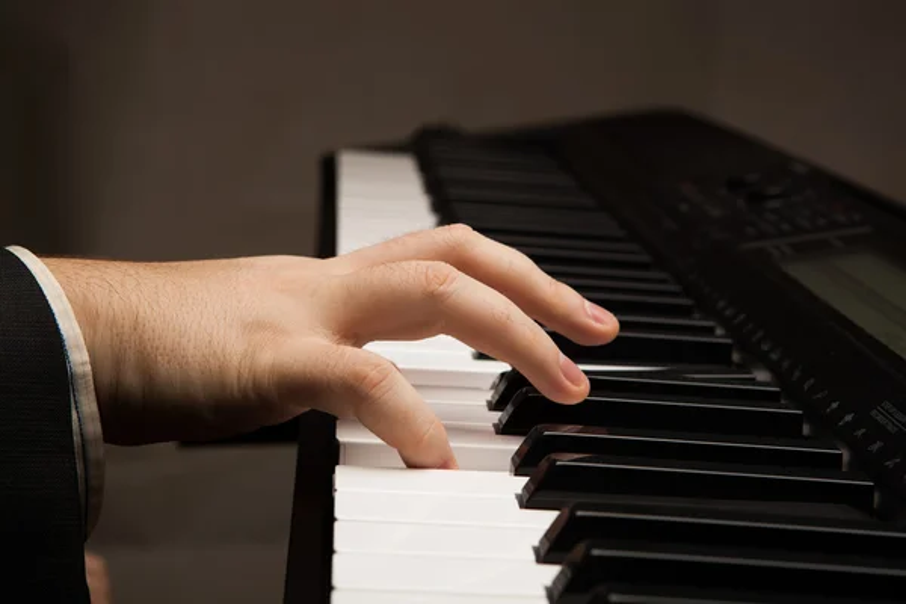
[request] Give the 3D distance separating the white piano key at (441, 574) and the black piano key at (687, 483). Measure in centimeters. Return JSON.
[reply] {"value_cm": 8.0}
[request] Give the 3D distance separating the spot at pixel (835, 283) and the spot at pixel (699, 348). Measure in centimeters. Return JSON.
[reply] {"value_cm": 5.6}
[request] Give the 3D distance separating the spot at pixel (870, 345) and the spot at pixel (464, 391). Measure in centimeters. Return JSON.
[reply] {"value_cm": 11.5}
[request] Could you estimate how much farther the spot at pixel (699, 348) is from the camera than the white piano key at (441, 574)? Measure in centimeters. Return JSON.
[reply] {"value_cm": 14.0}
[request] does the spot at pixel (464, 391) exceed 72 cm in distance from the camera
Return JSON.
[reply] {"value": false}
